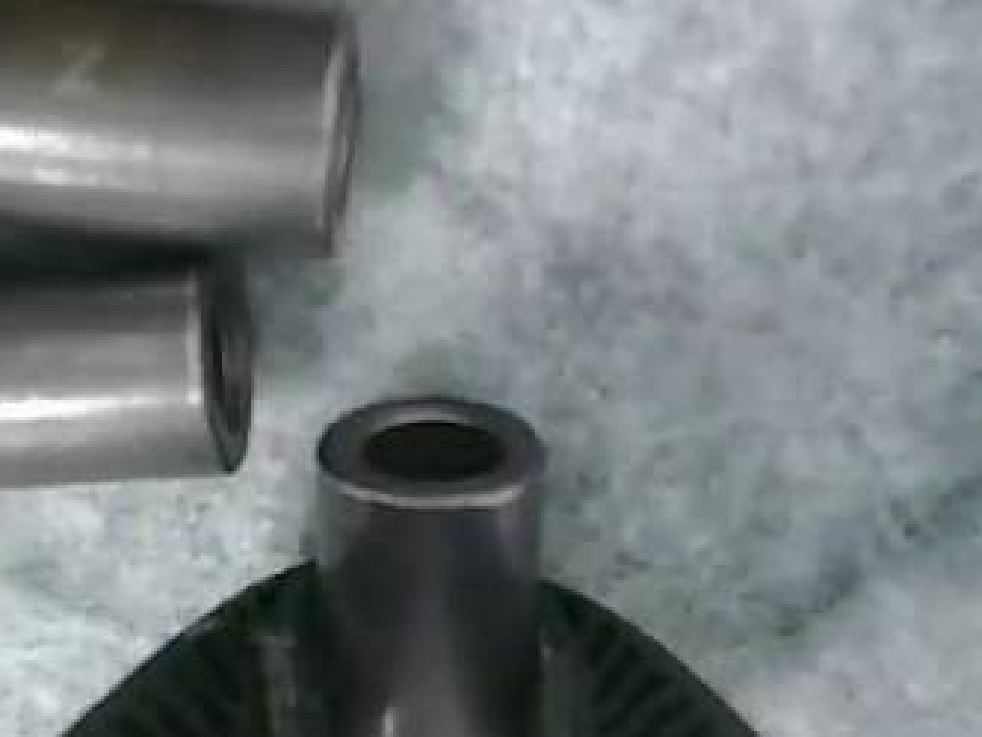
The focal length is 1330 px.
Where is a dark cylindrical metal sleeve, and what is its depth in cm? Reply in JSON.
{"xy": [424, 546], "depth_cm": 9.9}
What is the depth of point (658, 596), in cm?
12.1
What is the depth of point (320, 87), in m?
0.089
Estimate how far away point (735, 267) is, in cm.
11.0
